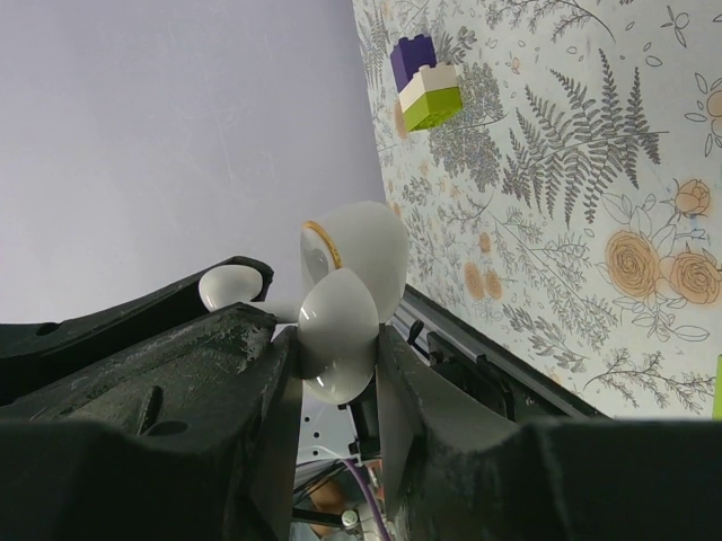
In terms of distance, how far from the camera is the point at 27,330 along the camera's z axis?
16.0cm

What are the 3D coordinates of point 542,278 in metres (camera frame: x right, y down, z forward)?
(0.137, 0.006, 0.375)

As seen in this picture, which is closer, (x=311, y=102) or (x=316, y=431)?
(x=316, y=431)

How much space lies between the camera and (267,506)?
78 millimetres

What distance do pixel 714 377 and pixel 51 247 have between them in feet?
2.595

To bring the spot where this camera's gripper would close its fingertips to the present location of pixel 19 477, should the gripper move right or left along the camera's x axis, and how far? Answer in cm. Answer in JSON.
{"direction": "left", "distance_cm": 1.6}

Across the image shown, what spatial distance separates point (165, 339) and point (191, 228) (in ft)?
2.201

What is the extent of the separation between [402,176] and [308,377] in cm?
52.6

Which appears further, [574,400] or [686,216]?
[574,400]

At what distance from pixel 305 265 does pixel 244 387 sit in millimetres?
58

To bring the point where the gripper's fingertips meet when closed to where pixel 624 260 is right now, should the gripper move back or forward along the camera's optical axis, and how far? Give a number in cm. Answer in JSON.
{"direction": "forward", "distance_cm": 14.0}

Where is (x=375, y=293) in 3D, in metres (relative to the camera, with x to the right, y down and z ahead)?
(0.004, 0.007, 0.144)

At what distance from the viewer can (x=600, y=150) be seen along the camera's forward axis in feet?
0.941

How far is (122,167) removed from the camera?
709 mm

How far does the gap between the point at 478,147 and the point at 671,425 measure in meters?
0.413

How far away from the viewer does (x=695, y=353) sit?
0.255 meters

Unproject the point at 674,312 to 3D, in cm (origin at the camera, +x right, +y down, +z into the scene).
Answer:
(16.6, 2.2, 26.3)

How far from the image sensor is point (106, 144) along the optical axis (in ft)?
2.287

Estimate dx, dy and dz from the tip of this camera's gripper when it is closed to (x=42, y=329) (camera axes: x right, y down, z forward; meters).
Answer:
(-0.102, 0.000, 0.011)

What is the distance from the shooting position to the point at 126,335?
14.6 centimetres

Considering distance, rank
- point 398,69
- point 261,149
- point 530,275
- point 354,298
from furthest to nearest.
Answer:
1. point 261,149
2. point 398,69
3. point 530,275
4. point 354,298

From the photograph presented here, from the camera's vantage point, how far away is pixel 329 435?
1.612 ft

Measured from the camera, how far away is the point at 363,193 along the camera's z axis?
2.657 feet

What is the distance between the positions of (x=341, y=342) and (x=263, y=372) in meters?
0.029

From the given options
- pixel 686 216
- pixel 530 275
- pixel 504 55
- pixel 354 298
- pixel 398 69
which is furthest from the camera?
pixel 398 69

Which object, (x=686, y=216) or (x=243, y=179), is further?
(x=243, y=179)

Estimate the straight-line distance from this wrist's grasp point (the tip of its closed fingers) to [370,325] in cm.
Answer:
2.2
